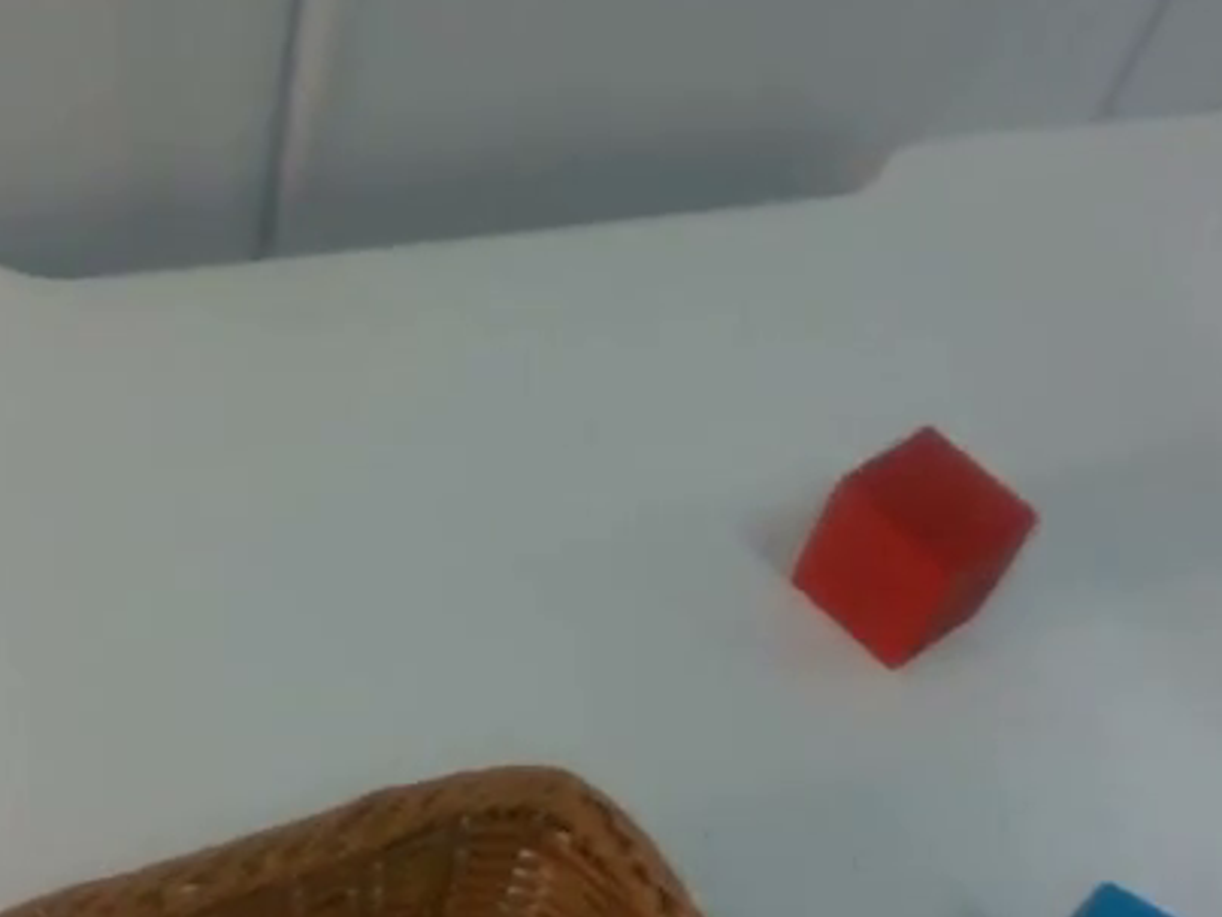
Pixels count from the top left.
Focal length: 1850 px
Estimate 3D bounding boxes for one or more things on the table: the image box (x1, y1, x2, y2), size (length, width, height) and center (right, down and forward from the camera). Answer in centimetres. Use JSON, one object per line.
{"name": "red cube", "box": [792, 427, 1037, 669], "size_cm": [5.5, 4.7, 4.9], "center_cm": [9.8, 3.5, 62.0]}

